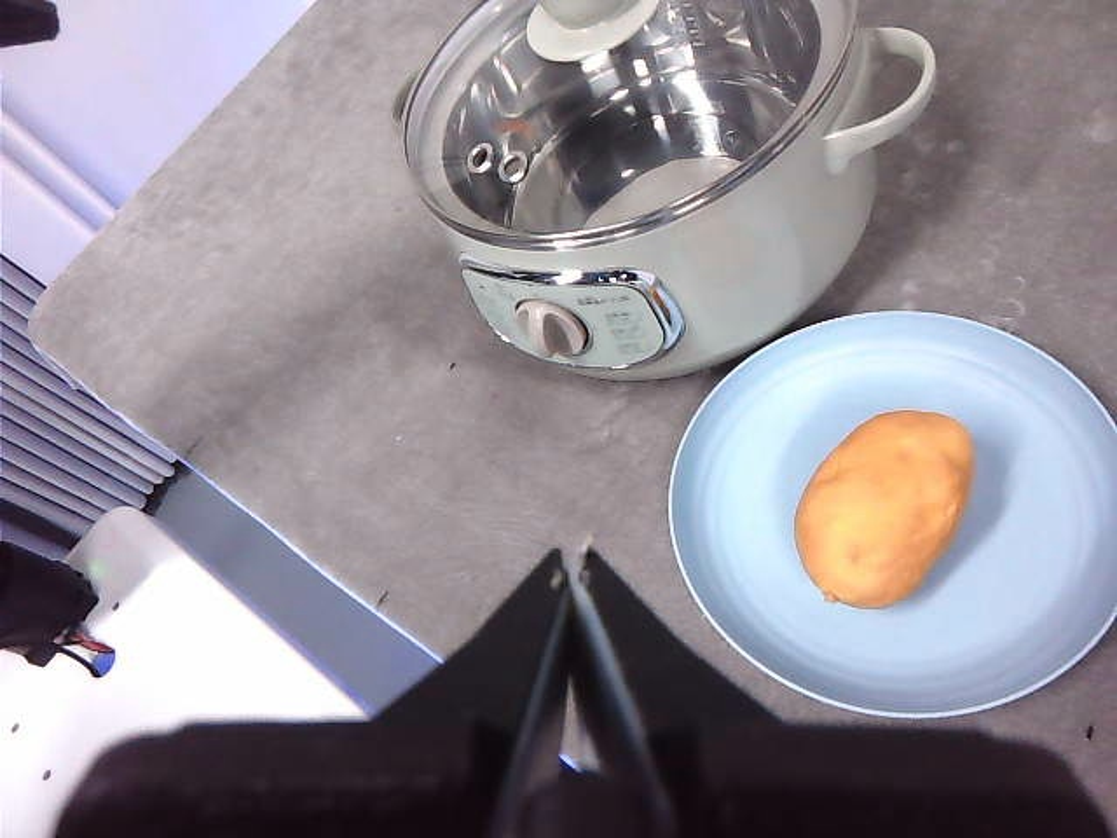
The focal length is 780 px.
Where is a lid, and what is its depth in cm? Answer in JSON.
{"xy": [629, 103], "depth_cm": 48.6}
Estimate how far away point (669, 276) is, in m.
0.362
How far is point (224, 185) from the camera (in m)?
0.728
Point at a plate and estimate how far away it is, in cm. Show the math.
Position in the image: (753, 473)
Opposite edges: (892, 311), (892, 716)
Apparent span = 716 - 311 = 405 px
Physical span ≈ 19.7 cm
Depth = focal length × physical span / apparent span = 780 × 19.7 / 405 = 37.9 cm
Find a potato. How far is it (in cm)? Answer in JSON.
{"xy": [882, 508], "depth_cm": 32.4}
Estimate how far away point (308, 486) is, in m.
0.517
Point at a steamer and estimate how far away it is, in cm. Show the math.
Position in the image: (733, 262)
Opposite edges: (418, 190), (873, 190)
Apparent span = 873 - 418 = 455 px
Physical span ≈ 23.4 cm
Depth = focal length × physical span / apparent span = 780 × 23.4 / 455 = 40.1 cm
